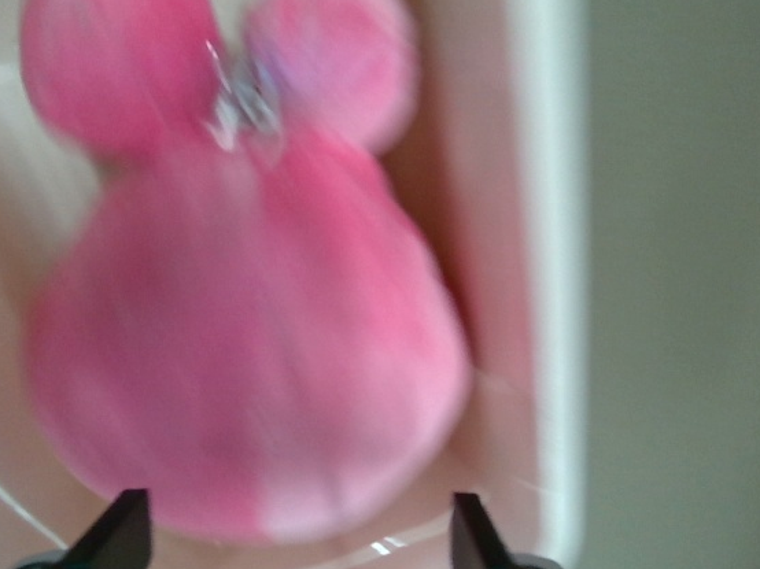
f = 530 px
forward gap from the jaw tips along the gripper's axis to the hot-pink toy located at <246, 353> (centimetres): 4.1
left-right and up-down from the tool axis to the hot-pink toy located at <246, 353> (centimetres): left: 2.5, up: 4.1
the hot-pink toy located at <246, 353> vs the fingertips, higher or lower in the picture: higher
